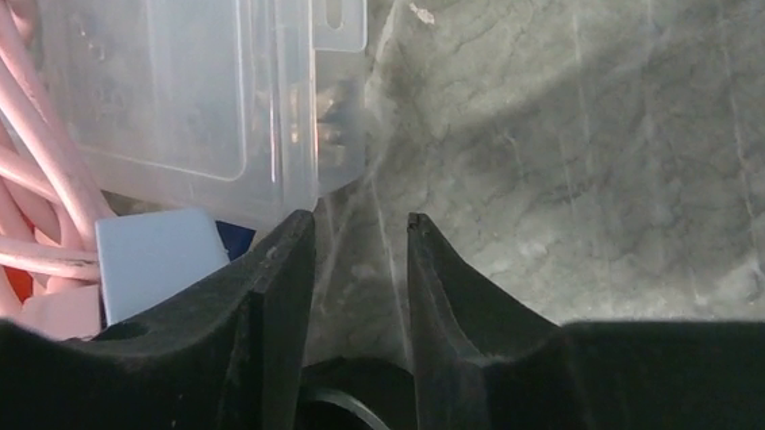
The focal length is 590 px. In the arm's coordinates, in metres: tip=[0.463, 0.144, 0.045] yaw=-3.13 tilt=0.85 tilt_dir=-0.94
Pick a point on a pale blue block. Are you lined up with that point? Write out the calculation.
Pale blue block: pixel (161, 246)
Spot straight below the gripper: (420, 193)
Error right in the picture ≈ -0.036 m
Error up in the picture ≈ -0.004 m
Picture right, in the arm's axes = (cos(yaw), sin(yaw)) = (cos(-3.13), sin(-3.13)) = (-1.000, -0.012)
Picture up, in the arm's axes = (-sin(yaw), cos(yaw)) = (0.012, -1.000)
Move = error right × picture right + error up × picture up = -0.036 × (-1.000, -0.012) + (-0.004) × (0.012, -1.000) = (0.036, 0.004) m
Target = tip + move = (0.463, 0.144) + (0.036, 0.004) = (0.499, 0.148) m
Distance to move = √(0.036² + 0.004²) = 0.036 m
Lined up (within 0.02 m)? 0.036 ≥ 0.02, so no
